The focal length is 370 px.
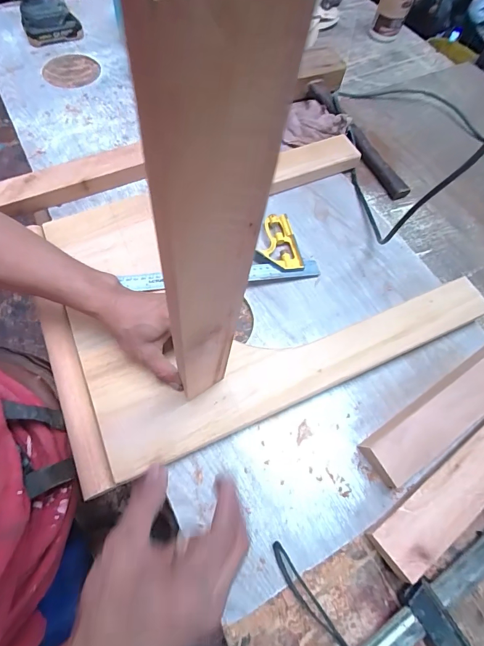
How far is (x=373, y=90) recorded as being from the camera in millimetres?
775

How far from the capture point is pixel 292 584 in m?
0.406

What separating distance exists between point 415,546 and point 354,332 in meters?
0.233

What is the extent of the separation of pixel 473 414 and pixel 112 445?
425mm

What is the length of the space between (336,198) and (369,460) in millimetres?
400

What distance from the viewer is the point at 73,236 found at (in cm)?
49.3

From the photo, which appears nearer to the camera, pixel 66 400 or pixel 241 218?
pixel 241 218

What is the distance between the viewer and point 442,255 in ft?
1.982

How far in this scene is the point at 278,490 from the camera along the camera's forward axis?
1.442 feet

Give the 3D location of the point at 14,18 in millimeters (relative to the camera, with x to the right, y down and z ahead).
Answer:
(-528, -707, 759)

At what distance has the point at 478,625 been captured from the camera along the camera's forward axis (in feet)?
1.390

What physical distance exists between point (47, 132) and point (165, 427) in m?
0.573

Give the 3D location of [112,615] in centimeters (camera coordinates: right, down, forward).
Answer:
(-8.0, 17.8, 23.2)

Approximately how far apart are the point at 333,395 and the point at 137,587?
319 mm

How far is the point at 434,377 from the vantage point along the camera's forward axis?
511mm

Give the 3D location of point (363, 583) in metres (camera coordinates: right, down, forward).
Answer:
(0.127, 0.275, 0.422)

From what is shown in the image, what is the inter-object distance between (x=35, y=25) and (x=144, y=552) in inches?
39.21

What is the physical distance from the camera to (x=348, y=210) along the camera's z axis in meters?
0.603

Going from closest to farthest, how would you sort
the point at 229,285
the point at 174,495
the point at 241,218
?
the point at 241,218 < the point at 229,285 < the point at 174,495

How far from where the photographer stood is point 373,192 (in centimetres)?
63.8

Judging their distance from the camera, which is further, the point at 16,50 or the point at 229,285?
the point at 16,50

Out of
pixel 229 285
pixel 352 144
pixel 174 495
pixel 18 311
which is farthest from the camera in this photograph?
pixel 18 311

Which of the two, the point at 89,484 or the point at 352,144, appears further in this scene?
the point at 352,144
